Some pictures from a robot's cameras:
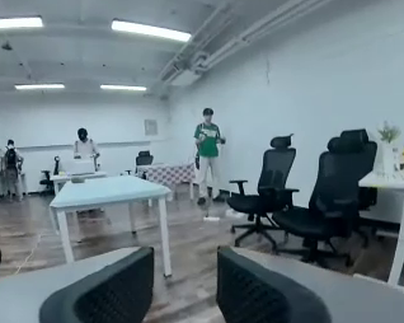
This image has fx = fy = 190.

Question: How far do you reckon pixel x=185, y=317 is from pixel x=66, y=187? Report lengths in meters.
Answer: 1.45 metres

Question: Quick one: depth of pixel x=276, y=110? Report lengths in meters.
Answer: 2.91 metres

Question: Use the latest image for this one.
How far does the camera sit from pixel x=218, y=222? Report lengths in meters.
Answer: 2.63 metres

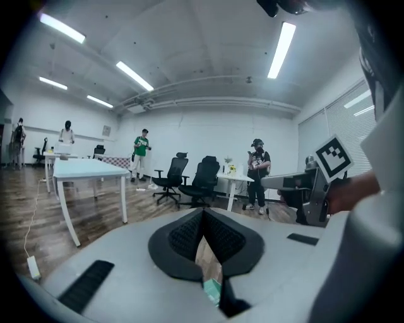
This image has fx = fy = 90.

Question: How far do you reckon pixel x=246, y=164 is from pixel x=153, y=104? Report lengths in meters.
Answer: 3.82 metres

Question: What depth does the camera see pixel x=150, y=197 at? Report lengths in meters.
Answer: 1.90 metres

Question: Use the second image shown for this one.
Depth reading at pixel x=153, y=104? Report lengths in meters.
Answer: 3.00 metres

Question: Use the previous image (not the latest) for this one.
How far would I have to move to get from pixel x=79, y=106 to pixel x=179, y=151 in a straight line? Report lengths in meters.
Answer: 3.41 metres

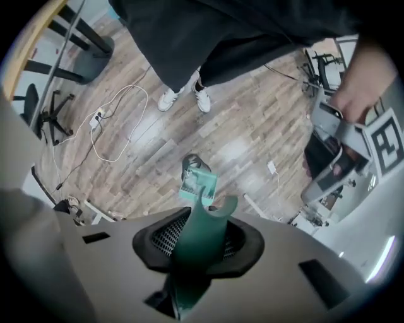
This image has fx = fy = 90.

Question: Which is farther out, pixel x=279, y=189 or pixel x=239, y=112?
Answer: pixel x=279, y=189

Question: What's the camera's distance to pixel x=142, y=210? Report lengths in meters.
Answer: 1.03 metres

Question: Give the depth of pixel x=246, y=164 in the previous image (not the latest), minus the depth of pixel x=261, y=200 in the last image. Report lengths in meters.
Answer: 1.05 metres

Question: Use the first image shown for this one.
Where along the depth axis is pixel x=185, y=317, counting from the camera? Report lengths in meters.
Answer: 1.01 metres

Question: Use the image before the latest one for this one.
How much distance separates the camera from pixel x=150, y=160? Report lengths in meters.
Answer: 3.42 metres

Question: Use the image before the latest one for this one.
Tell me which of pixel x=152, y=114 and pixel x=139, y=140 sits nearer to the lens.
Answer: pixel x=139, y=140

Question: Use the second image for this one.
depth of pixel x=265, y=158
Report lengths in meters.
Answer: 1.79 metres

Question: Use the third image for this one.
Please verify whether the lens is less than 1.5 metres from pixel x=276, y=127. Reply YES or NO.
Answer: YES

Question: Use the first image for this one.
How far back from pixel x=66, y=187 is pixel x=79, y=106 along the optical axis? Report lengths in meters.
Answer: 3.47 metres

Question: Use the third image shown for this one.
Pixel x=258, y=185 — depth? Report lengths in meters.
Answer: 1.33 metres

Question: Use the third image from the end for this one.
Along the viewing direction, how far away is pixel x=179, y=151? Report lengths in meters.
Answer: 5.88 metres

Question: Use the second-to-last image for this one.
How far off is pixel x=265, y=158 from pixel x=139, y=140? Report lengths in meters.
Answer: 3.68 metres

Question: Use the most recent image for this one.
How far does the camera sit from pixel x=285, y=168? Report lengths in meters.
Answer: 1.37 metres

